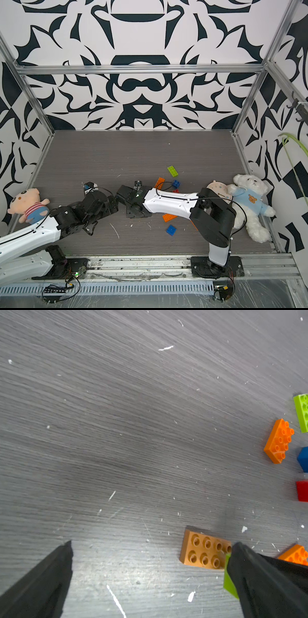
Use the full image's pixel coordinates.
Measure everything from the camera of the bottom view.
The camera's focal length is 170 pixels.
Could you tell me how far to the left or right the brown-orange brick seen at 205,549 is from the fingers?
6.4 centimeters to the right
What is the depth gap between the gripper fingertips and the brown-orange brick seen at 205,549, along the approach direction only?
6.7 centimeters
